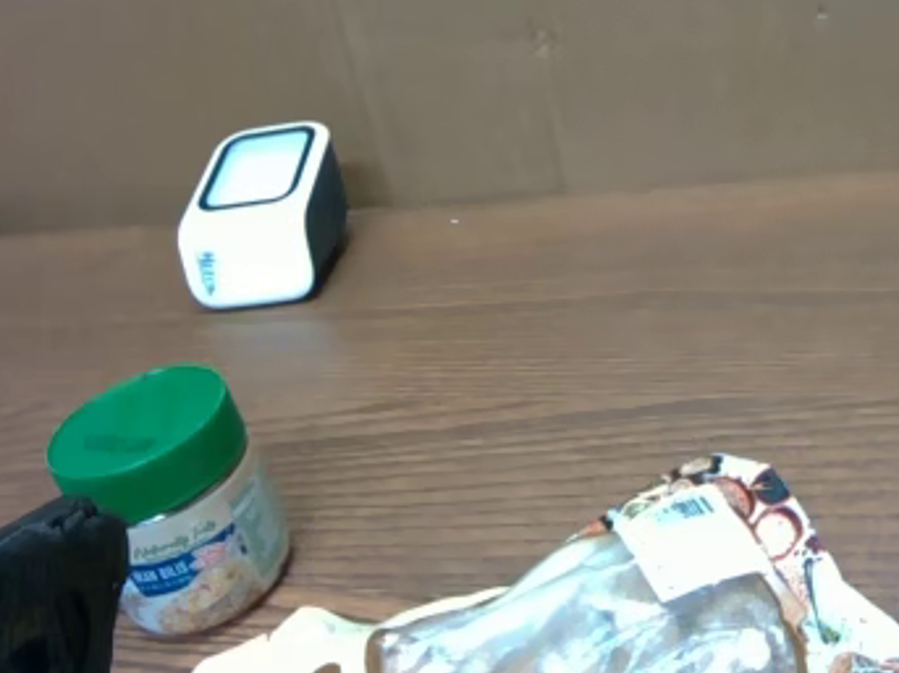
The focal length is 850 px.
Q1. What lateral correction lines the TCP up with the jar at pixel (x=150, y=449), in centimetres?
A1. Left by 14.5 centimetres.

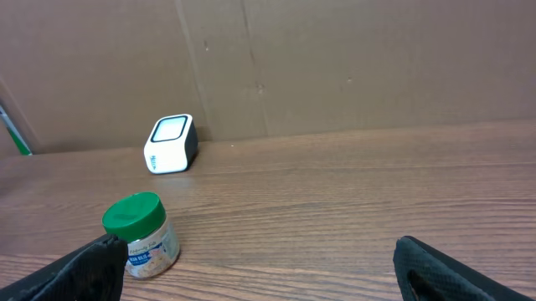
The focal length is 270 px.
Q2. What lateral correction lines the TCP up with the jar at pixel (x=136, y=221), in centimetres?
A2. Left by 14.1 centimetres.

